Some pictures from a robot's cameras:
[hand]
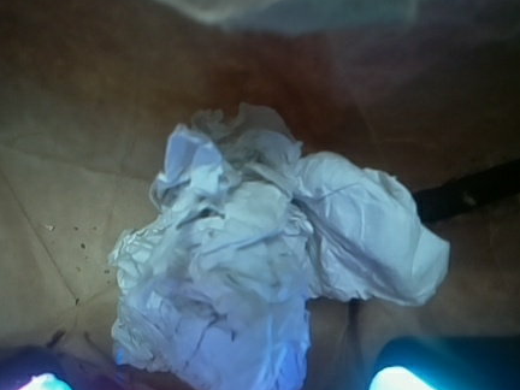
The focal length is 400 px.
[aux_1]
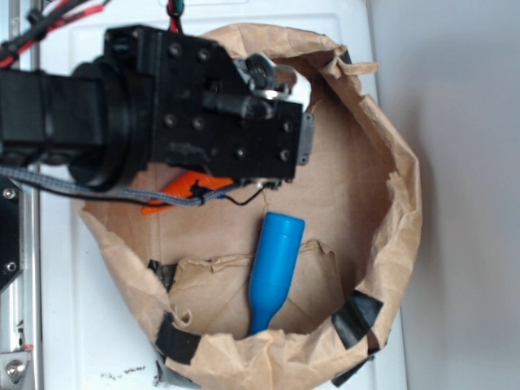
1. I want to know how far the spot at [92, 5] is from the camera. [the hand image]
Somewhere near 8.3 cm.
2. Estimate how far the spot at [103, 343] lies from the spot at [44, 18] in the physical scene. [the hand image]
About 7.7 cm.
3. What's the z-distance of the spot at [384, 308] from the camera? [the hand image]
11.0 cm.
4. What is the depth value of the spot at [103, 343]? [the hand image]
Somewhere near 9.0 cm.
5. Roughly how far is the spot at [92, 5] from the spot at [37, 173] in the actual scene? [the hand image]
Roughly 4.5 cm.
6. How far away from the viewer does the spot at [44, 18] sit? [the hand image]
About 8.6 cm.
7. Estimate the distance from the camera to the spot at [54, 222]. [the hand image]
The camera is 9.7 cm from the spot at [54, 222].
